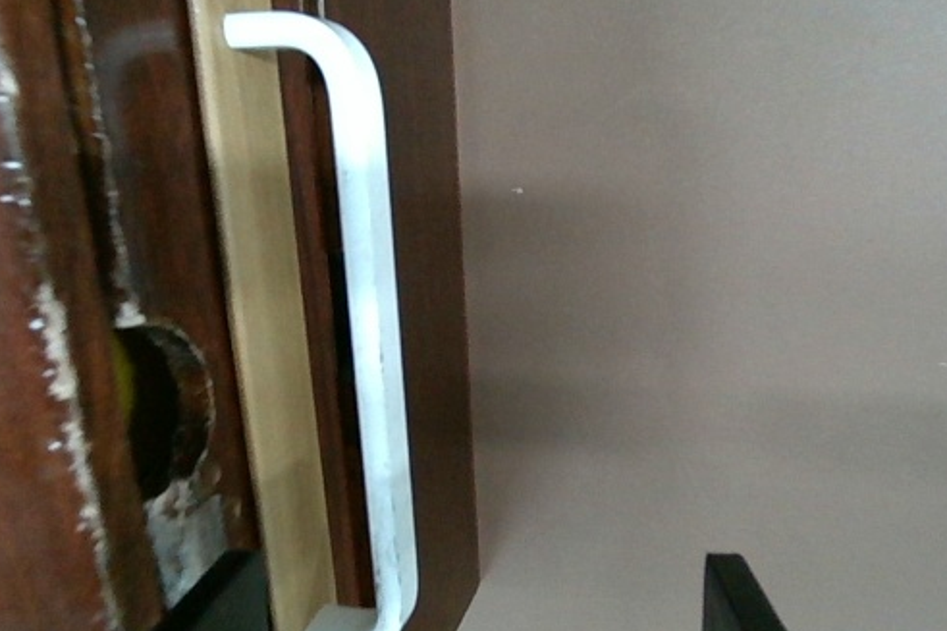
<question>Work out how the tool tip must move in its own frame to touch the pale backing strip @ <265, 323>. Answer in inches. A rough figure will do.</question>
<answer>In the gripper frame, the offset from the fingertips to the pale backing strip @ <265, 323> is 2 in left, 2 in up and 1 in forward.</answer>
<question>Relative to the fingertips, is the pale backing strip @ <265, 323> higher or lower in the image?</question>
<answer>The pale backing strip @ <265, 323> is higher in the image.</answer>
